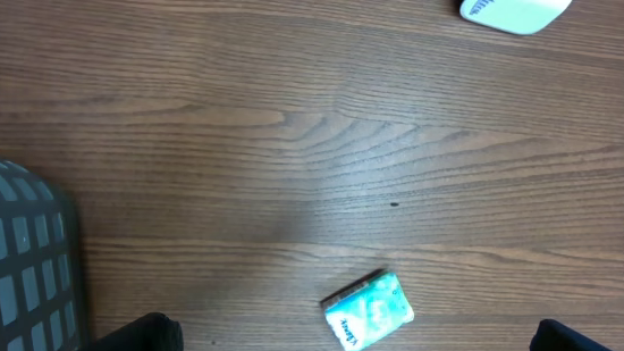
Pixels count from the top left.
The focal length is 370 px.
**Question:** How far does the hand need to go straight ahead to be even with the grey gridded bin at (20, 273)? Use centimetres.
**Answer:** About 10.9 centimetres along the axis.

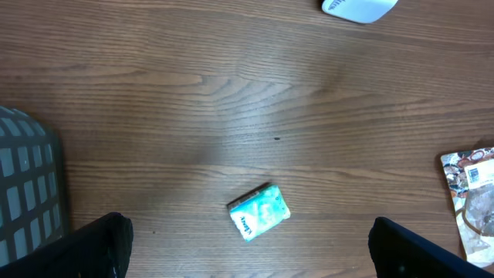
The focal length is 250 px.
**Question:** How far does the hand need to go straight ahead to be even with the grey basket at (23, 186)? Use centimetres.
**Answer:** About 10.9 centimetres along the axis.

